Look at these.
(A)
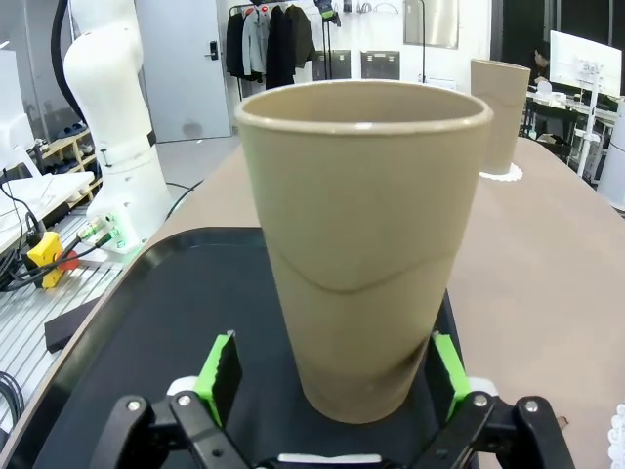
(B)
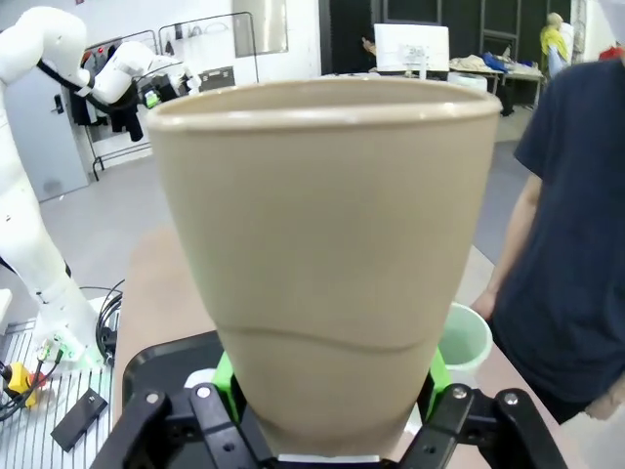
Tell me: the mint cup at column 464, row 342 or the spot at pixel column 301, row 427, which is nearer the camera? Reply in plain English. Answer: The spot at pixel column 301, row 427 is in front.
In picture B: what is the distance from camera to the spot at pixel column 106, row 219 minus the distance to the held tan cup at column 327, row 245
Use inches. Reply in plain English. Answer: 104.2 inches, approximately.
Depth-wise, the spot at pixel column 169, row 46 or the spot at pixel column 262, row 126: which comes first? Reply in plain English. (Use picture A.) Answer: Going with the spot at pixel column 262, row 126.
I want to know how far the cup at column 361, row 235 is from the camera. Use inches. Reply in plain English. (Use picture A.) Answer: I'd say 3.6 inches.
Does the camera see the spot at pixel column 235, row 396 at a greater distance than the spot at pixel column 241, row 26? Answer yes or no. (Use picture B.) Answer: no
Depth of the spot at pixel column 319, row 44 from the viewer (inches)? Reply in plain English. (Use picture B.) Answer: That's 146.3 inches.
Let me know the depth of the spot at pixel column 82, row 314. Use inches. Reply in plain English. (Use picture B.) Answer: Around 26.3 inches.
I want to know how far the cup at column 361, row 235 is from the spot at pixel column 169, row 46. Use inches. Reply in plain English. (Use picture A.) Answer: They're about 162.9 inches apart.
